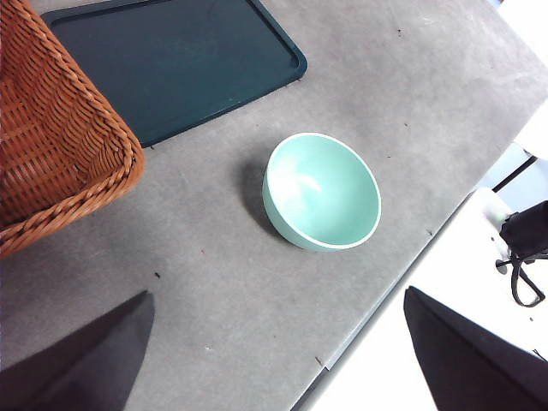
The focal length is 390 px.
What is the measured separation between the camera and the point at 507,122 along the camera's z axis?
65.8 cm

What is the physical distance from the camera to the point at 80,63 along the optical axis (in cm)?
36.8

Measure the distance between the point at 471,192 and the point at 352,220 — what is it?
0.246 meters

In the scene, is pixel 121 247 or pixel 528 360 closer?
pixel 528 360

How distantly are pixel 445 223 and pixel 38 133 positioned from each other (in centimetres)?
45.3

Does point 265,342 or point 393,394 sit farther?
point 393,394

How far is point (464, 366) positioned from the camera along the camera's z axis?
0.289 ft

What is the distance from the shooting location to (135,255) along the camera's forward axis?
32.0cm

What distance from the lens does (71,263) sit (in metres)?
0.298

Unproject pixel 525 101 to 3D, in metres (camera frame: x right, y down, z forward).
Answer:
(0.449, -0.192, 0.717)

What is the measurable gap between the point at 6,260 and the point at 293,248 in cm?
23.5

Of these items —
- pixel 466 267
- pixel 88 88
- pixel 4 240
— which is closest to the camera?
pixel 4 240

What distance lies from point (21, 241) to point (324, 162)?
10.91 inches

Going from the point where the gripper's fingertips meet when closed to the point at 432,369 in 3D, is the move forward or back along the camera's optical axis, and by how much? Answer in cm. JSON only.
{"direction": "back", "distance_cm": 2.0}

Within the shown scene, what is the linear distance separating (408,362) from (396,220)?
156 millimetres

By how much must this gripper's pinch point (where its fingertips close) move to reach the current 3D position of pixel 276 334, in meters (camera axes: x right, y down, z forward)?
(-0.004, 0.083, 0.218)

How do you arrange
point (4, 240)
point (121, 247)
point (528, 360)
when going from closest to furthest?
1. point (528, 360)
2. point (4, 240)
3. point (121, 247)

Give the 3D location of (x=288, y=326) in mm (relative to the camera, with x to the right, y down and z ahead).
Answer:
(7, 108, 348)

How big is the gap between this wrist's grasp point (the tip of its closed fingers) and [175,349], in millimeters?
214

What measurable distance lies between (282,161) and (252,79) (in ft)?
0.398

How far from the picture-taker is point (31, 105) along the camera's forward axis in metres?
0.322

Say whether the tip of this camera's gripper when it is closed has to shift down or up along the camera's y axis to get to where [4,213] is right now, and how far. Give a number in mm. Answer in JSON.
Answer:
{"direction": "up", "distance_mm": 24}

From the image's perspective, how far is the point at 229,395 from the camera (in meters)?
0.305

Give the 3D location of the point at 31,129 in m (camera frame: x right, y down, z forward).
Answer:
(-0.203, -0.062, 0.318)

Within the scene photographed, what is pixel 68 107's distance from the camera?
303 mm

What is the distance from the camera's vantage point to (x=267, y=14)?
1.658 feet

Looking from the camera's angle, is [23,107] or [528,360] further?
[23,107]
